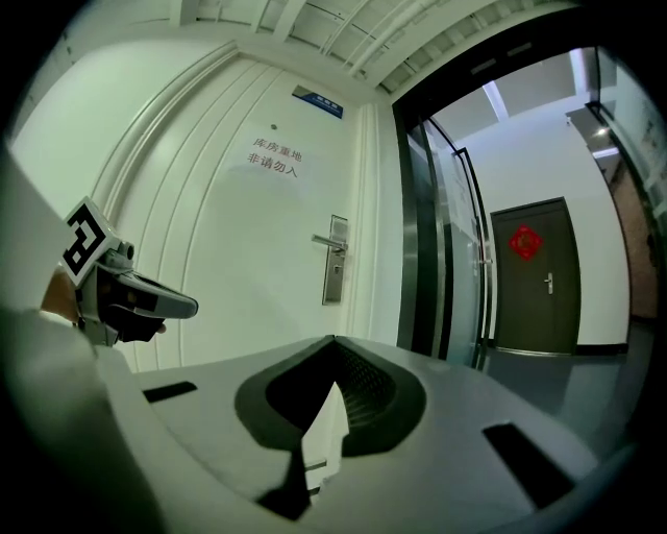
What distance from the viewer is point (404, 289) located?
0.682 meters

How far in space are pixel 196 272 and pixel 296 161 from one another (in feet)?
1.680

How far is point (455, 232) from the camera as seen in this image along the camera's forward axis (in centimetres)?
73.4

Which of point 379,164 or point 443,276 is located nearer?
point 443,276

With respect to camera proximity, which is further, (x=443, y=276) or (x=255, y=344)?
(x=443, y=276)

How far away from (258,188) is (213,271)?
0.297 meters

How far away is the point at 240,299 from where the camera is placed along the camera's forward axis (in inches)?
16.02

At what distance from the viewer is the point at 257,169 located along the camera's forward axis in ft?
1.507

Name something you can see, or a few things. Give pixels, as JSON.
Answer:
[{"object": "red ornament", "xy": [525, 242]}]

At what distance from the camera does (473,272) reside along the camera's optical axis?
855 mm

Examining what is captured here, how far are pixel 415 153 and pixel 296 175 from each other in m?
0.791

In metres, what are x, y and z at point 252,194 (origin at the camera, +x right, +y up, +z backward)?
(-0.264, 0.220, -0.448)

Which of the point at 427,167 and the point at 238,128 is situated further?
the point at 427,167

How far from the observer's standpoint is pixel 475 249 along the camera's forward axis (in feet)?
3.051

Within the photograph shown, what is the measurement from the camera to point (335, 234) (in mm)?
584

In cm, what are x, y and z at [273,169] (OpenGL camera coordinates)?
(-21.7, 33.1, -48.8)

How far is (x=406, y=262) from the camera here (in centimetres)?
70.1

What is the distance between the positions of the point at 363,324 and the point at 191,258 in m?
0.595
